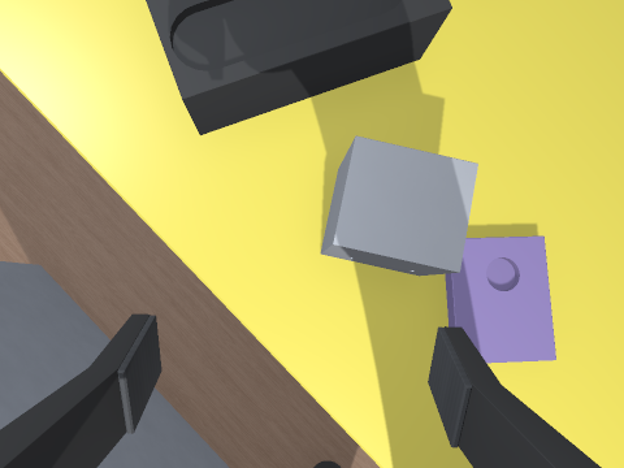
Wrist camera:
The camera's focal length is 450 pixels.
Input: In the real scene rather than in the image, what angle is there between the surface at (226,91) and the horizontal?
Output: 89°
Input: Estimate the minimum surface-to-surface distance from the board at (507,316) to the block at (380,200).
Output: 1.5 cm
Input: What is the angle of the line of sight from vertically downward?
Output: 8°
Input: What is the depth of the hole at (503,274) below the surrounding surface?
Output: 0.7 cm
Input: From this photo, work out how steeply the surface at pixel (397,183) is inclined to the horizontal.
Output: 0°
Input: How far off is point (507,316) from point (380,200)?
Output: 16.4 cm
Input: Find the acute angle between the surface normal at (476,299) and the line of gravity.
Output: 0°
